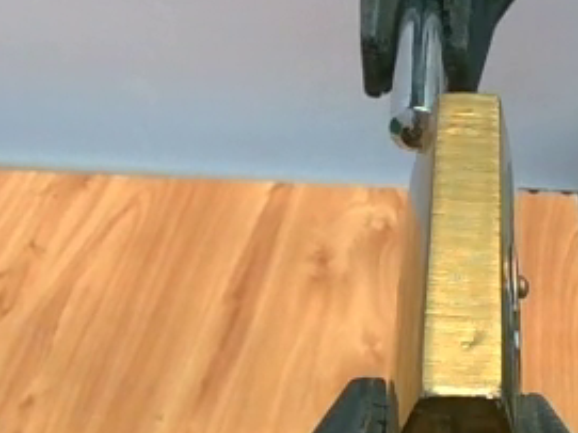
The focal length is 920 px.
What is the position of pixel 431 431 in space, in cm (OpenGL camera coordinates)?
(1.5, -2.2, -9.4)

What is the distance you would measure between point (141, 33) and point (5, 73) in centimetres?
13.9

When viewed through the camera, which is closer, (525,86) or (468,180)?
(468,180)

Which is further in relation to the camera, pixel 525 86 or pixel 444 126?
pixel 525 86

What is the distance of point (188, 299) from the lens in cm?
69.4

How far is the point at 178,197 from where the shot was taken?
804 mm

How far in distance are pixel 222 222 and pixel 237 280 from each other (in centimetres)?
7.5

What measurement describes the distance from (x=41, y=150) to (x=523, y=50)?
1.521 feet

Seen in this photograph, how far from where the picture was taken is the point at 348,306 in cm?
67.2

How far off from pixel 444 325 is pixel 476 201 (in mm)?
18

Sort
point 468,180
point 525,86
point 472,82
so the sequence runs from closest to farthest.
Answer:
1. point 468,180
2. point 472,82
3. point 525,86

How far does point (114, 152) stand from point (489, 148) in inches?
32.74

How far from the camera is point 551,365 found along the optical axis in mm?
603

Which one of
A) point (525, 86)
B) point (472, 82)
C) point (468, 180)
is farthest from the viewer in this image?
point (525, 86)

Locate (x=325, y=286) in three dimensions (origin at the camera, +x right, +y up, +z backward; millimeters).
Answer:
(29, -53, -692)

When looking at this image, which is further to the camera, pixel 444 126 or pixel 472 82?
pixel 472 82

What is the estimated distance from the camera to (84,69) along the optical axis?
87.3cm

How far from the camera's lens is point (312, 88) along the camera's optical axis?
0.836m

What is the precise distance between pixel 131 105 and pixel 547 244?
15.84 inches

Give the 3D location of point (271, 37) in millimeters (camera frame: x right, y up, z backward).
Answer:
(-10, 151, -814)

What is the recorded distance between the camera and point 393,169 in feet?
2.844

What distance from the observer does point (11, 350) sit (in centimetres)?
66.6

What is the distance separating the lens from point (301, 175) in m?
0.893
